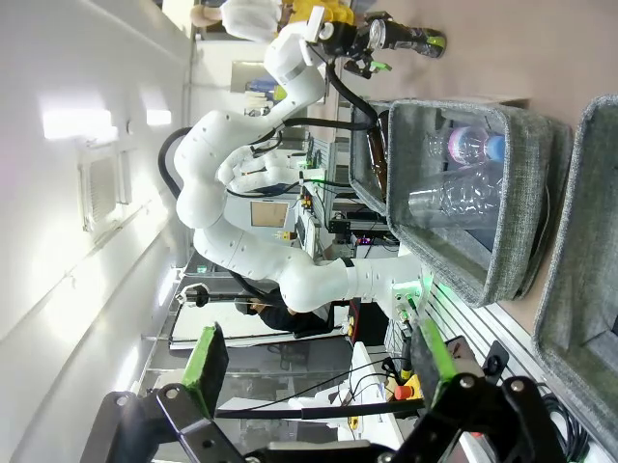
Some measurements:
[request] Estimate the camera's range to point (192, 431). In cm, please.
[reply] 8.0 centimeters
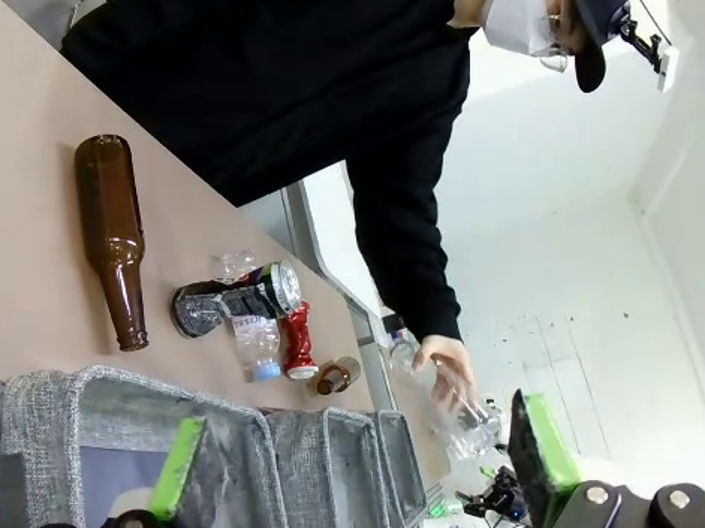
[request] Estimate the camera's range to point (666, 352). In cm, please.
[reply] 327.4 centimeters
